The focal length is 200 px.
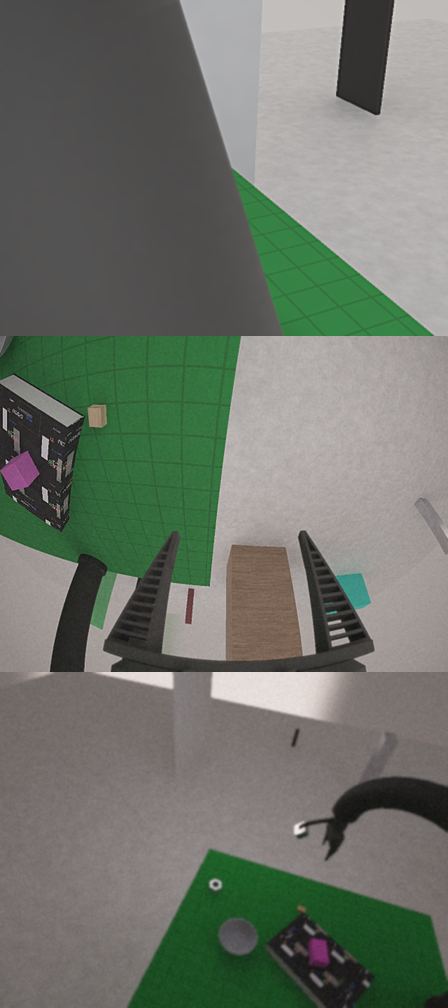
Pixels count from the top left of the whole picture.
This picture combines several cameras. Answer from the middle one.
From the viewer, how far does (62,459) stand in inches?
7.20

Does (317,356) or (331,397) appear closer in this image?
(317,356)

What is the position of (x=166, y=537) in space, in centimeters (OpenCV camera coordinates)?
(-10.3, 5.9, 33.6)

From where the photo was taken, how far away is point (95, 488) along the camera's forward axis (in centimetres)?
26.1

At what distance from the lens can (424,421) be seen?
0.782 meters

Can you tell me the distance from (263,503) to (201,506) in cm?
116.0

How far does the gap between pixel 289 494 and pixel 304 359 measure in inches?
35.10

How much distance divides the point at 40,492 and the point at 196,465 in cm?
27.0

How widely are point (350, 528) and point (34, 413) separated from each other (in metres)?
2.067

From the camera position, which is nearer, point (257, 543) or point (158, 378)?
point (158, 378)

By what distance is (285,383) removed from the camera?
2.697 feet

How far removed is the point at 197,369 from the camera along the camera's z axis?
0.155 m

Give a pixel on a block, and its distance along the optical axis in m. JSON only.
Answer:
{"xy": [97, 416], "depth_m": 0.170}

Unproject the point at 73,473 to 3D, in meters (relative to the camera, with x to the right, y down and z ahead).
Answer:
(-0.234, -0.047, 0.240)

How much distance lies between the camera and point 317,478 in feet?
4.003

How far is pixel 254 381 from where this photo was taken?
0.826m

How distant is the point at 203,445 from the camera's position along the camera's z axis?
0.700 feet

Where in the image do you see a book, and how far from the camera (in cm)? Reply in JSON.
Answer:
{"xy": [42, 443], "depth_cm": 16.4}

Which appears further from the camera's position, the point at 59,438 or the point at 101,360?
the point at 59,438
